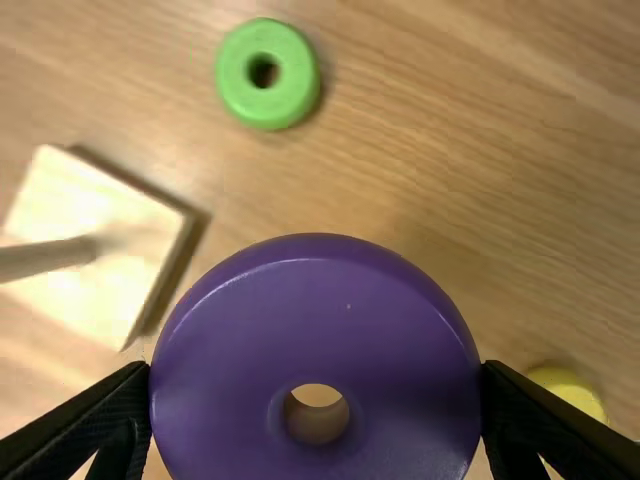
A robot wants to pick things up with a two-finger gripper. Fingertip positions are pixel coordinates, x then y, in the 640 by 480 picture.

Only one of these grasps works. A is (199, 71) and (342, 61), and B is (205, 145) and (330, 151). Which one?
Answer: A

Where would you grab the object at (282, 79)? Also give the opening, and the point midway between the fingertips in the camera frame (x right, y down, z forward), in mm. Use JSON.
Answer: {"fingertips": [[208, 113], [333, 51]], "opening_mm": 73, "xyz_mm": [-23, -84, 204]}

